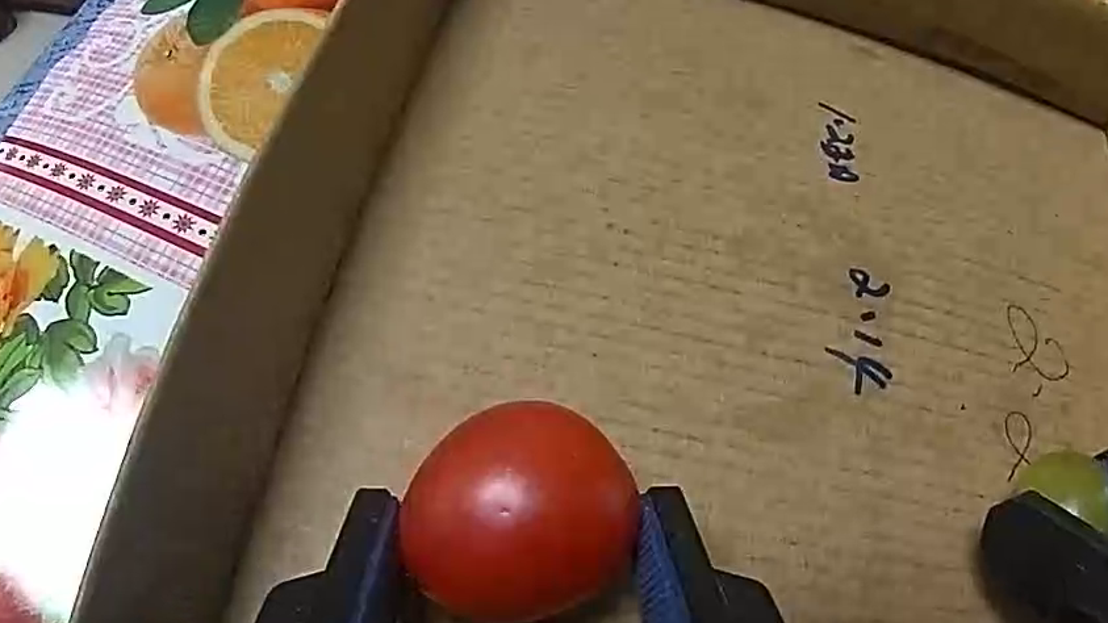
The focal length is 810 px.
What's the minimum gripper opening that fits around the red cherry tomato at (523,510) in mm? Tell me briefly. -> Approximately 34 millimeters.
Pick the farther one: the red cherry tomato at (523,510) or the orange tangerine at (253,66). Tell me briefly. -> The orange tangerine.
